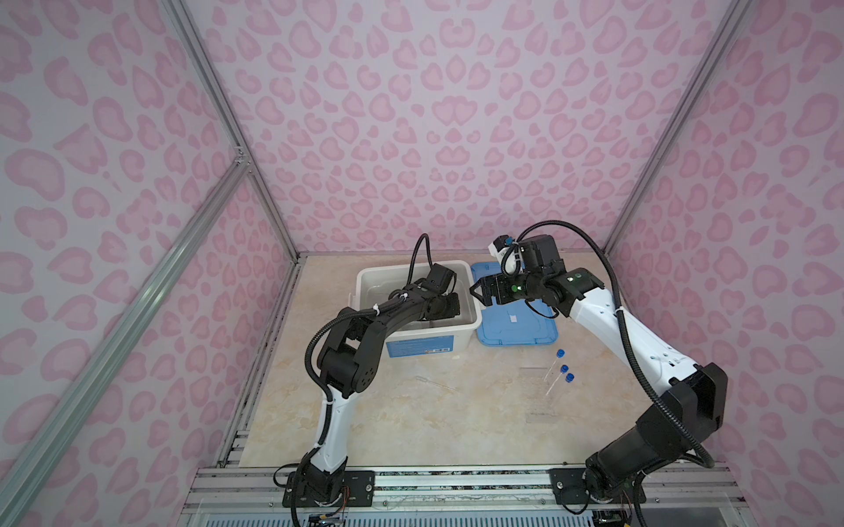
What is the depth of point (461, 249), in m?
1.263
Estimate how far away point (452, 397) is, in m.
0.889
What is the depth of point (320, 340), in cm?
50.5
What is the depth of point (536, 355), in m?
0.974
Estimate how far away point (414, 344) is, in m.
0.887
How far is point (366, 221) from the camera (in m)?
1.162
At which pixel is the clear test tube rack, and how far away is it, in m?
(553, 383), 0.832 m
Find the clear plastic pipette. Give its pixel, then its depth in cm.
(419, 377), 92.4 cm
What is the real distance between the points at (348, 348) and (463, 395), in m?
0.429
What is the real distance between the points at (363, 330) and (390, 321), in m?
0.053
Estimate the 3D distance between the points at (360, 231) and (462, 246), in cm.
38.5
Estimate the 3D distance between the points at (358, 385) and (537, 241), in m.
0.410
